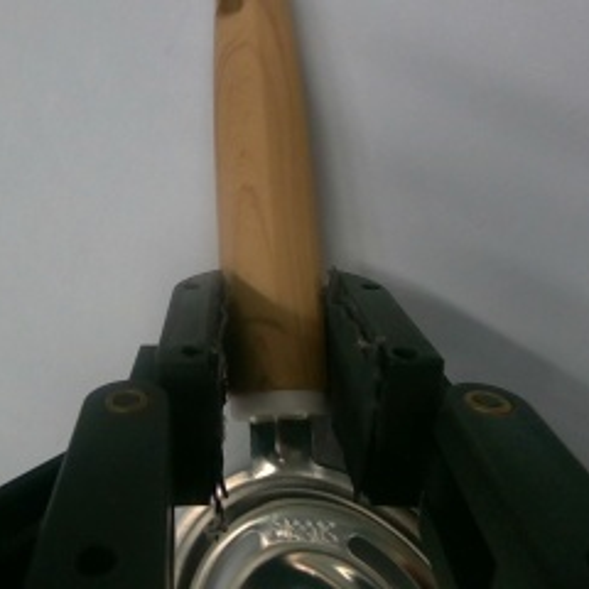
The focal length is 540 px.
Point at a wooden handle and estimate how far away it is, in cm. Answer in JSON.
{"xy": [263, 177], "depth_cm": 9.8}
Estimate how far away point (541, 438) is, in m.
0.064
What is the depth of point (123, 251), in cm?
14.0
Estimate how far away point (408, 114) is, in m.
0.122
